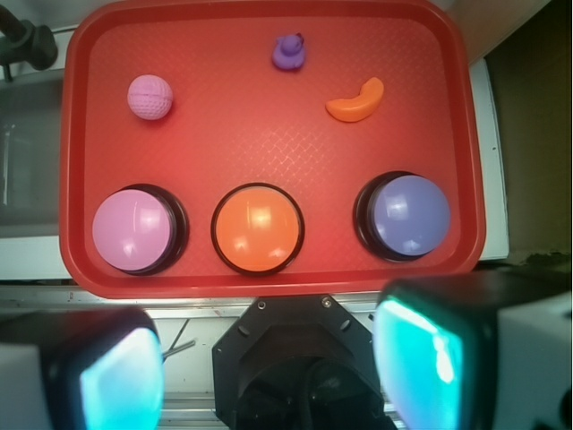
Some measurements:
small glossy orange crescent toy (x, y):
[355, 101]
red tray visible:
Yep.
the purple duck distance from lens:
29cm.
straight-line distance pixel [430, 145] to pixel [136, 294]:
33cm.
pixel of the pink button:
[134, 230]
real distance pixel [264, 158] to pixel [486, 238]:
26cm.
